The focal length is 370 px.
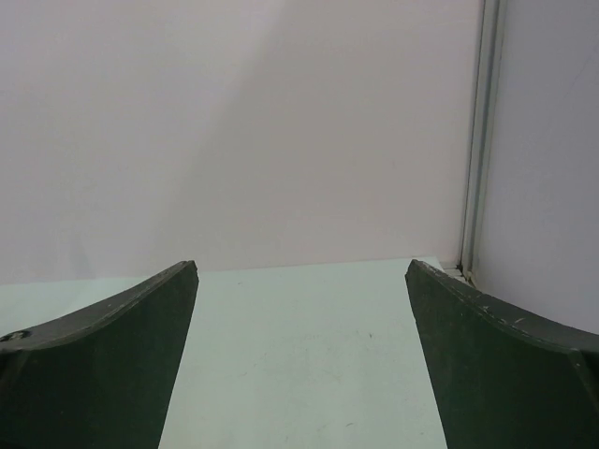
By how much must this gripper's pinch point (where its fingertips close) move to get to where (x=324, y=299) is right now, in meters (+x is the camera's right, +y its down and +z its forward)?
(0.040, 0.119, 0.538)

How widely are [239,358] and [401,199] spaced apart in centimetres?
42.9

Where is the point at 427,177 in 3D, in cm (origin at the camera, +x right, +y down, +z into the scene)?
(24.2, -9.8, 71.6)

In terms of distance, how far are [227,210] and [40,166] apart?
38.2 cm

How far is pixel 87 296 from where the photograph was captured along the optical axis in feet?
2.51

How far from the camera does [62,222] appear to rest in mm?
778

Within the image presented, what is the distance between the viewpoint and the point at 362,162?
706 millimetres

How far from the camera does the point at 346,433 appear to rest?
0.44m

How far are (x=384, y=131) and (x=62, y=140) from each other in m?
0.62

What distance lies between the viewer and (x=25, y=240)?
2.625ft

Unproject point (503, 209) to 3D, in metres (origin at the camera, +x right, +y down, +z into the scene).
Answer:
(0.343, -0.032, 0.625)

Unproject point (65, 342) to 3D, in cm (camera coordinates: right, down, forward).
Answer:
(-4.6, 2.2, 7.0)

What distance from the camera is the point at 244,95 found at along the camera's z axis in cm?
65.9

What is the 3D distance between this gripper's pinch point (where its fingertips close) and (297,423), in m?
0.39

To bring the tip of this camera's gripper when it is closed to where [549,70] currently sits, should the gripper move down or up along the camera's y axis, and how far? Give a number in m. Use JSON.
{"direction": "up", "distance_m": 0.222}

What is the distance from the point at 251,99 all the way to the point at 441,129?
13.94 inches

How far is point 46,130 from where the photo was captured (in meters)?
0.69

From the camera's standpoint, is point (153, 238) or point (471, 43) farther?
point (153, 238)

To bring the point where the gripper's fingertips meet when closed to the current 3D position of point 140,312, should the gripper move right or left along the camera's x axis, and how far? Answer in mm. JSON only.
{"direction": "left", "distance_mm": 44}

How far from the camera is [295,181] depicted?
726 mm

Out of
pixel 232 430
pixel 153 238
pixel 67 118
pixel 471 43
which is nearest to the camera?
pixel 232 430

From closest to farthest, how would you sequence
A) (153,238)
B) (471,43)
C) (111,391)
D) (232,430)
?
1. (111,391)
2. (232,430)
3. (471,43)
4. (153,238)

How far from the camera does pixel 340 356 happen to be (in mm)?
554

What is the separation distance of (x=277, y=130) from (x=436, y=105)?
29.3cm

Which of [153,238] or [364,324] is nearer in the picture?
[364,324]

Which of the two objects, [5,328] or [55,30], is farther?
[5,328]

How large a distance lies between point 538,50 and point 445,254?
422 millimetres
